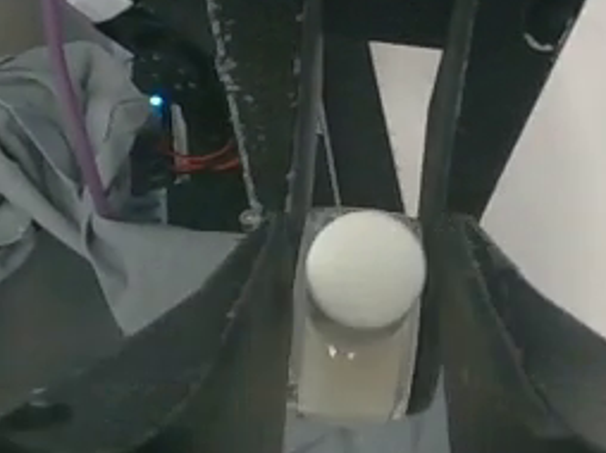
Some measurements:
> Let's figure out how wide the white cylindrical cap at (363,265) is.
1.6 cm
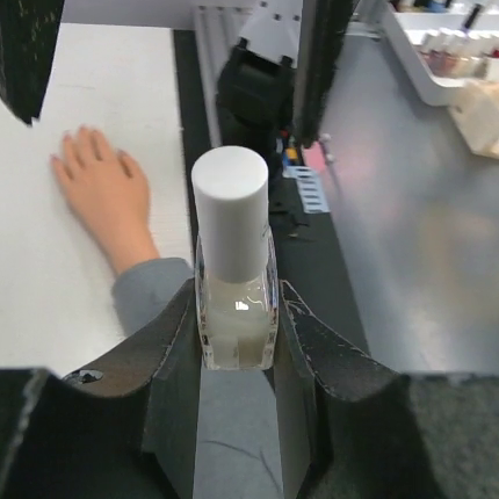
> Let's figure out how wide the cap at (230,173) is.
1.5 cm
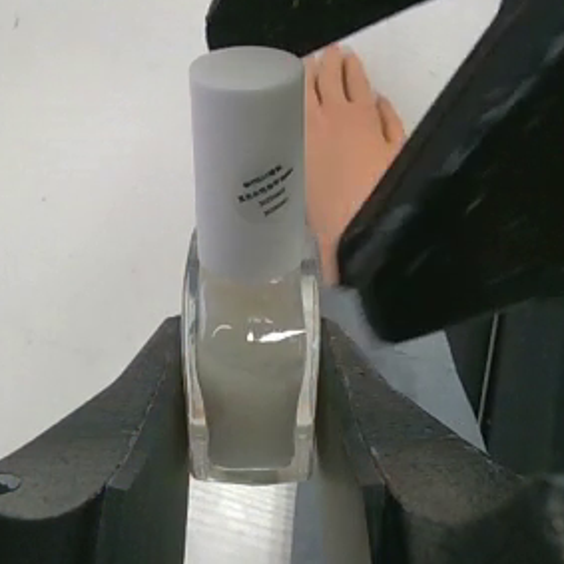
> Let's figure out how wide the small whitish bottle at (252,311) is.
1.9 cm
